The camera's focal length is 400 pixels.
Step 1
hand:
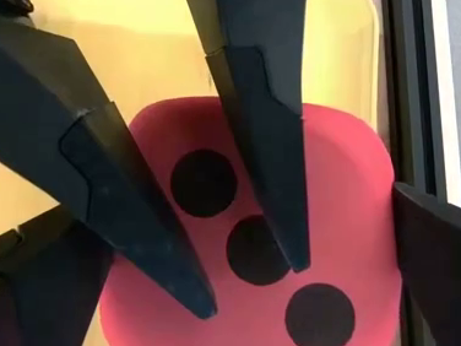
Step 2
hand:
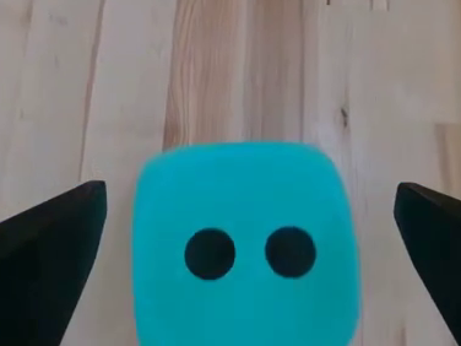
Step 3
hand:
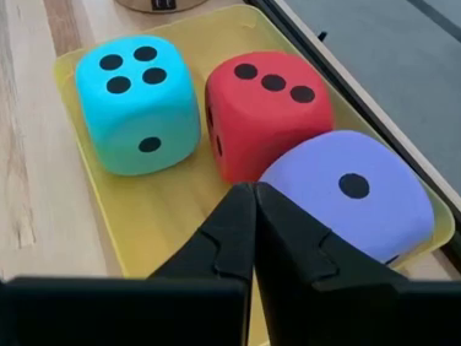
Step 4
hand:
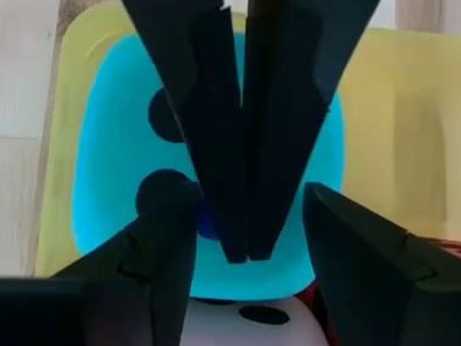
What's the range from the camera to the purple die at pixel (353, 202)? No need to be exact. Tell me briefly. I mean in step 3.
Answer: Somewhere near 0.22 meters.
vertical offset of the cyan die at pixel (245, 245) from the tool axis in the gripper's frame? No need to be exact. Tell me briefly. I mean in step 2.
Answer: A correction of 0.03 meters down.
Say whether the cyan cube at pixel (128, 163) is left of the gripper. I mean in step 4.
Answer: yep
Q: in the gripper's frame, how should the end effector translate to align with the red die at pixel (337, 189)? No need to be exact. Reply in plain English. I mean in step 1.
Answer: 0.02 meters to the right and 0.01 meters up in the gripper frame.
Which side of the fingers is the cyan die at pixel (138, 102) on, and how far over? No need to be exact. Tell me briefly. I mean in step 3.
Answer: Estimate: 0.06 meters to the left.
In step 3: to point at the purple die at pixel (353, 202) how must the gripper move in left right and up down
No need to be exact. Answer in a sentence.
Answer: Move 0.07 meters to the right and 0.06 meters down to align with the purple die at pixel (353, 202).
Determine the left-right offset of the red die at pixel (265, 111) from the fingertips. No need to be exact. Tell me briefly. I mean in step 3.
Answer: About 0.02 meters to the right.
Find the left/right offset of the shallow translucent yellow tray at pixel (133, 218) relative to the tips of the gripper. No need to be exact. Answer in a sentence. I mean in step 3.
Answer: My estimate is 0.07 meters to the left.
